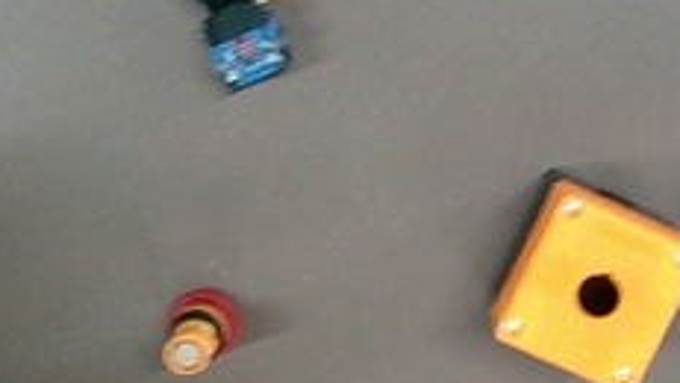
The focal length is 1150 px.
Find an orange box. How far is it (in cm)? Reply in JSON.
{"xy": [599, 281], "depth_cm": 54.1}
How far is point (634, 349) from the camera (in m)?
0.536
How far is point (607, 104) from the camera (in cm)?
58.3
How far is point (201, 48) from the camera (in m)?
0.585
